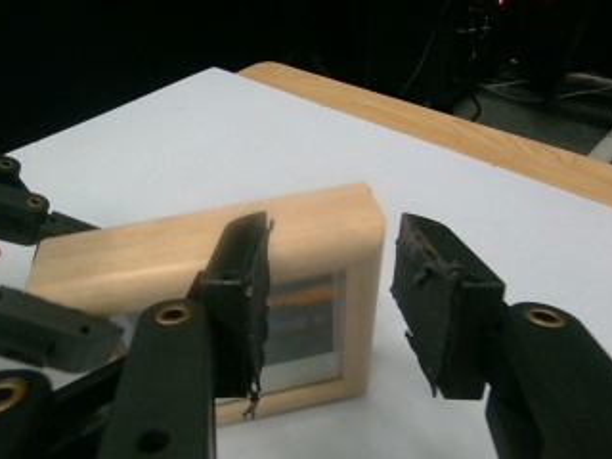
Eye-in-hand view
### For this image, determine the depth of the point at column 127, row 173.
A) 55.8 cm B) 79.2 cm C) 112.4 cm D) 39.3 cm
D

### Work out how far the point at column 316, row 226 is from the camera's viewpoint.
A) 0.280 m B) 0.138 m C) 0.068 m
B

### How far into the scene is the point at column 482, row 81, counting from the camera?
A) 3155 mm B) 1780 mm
B

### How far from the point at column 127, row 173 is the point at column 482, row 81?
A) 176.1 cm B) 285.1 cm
A

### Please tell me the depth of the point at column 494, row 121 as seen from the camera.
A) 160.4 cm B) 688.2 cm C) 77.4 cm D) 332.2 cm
A

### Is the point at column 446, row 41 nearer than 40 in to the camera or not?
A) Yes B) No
B

